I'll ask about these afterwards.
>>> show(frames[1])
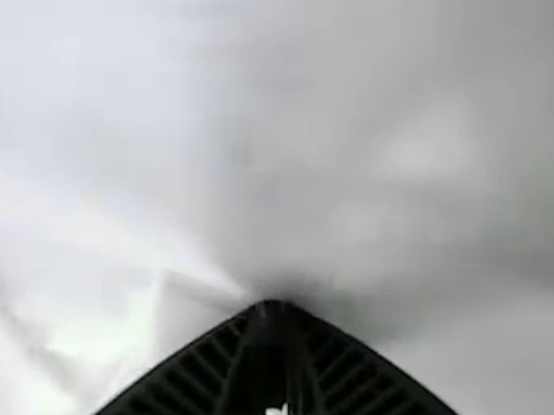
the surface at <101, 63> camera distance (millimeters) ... 98
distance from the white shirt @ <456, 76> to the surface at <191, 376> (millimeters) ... 57
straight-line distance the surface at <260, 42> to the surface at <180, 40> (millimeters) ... 11
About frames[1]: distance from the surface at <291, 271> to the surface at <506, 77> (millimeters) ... 50
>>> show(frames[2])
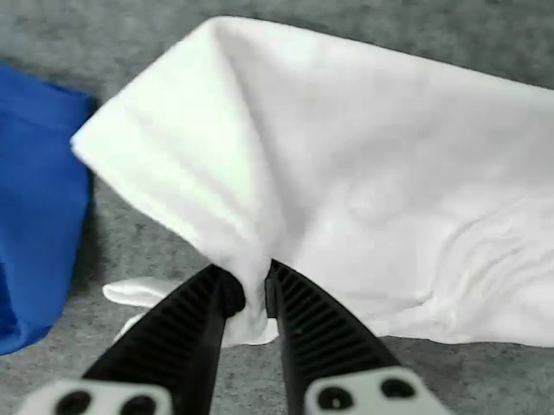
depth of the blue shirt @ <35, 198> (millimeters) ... 163
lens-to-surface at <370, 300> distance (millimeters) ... 191
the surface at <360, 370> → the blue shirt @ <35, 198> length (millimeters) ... 146
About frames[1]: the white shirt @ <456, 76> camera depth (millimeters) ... 97
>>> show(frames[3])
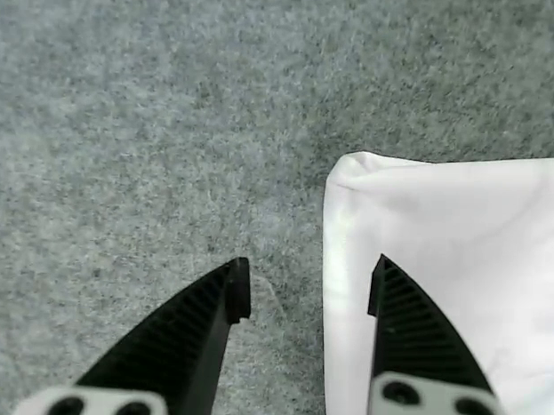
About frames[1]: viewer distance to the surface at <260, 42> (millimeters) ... 95
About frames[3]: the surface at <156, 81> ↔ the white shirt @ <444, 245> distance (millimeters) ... 125
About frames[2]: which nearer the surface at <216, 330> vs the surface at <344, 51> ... surface at <216, 330>
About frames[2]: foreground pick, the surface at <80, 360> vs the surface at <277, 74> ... surface at <277, 74>
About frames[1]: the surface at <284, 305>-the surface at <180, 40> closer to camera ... surface at <180, 40>
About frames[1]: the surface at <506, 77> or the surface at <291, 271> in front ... surface at <506, 77>
